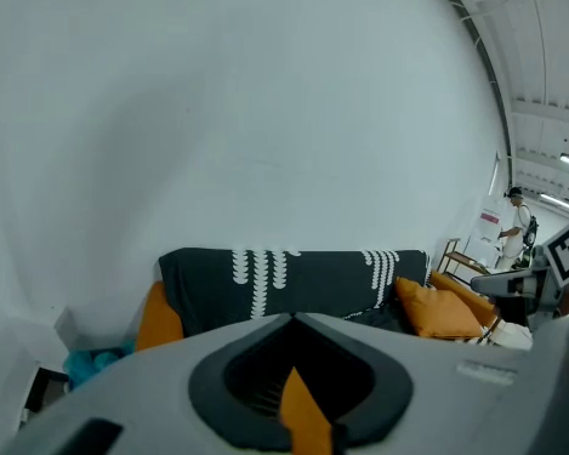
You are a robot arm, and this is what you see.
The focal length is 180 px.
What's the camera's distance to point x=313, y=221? 656 millimeters
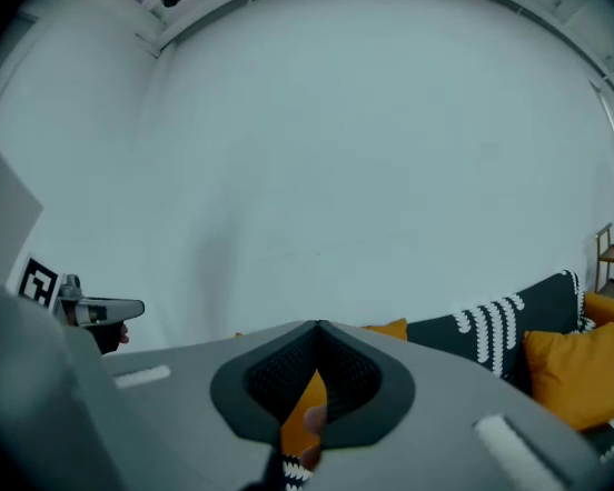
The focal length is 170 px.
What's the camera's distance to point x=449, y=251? 423 millimeters
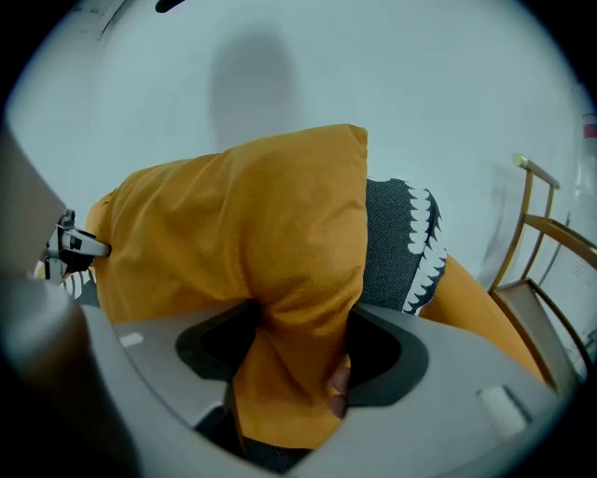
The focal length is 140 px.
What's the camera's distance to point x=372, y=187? 209 millimeters
